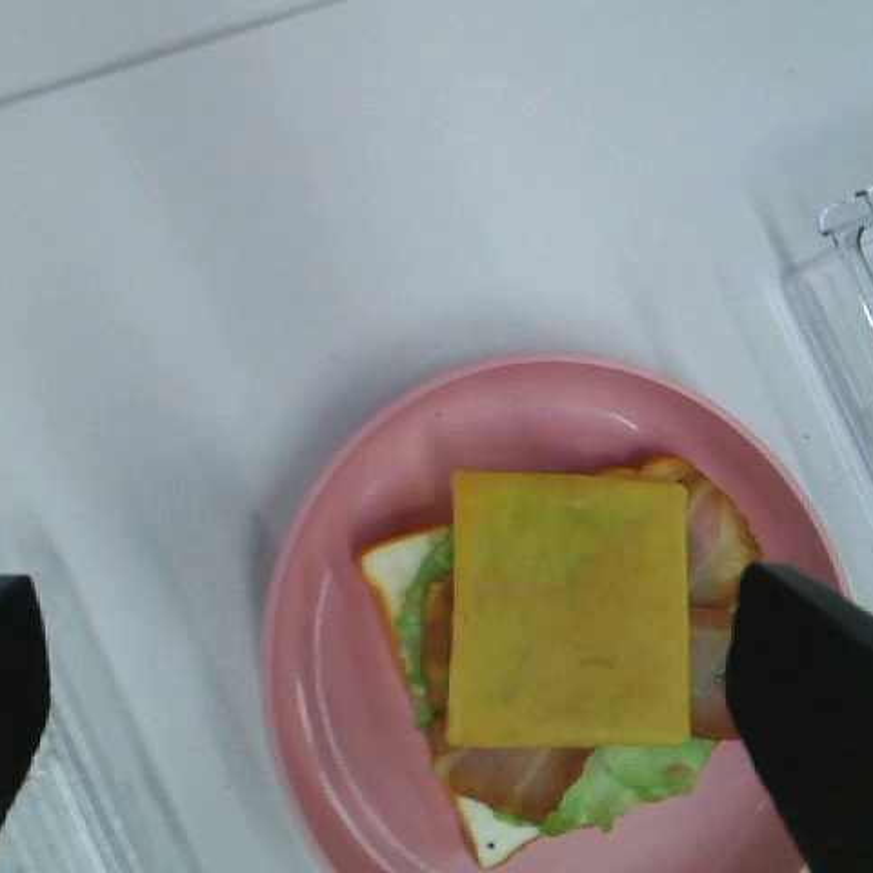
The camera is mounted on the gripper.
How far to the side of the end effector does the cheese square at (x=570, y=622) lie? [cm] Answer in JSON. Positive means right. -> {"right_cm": 6.2}
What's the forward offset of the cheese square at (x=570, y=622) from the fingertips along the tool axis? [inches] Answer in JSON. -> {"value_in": 5.8}
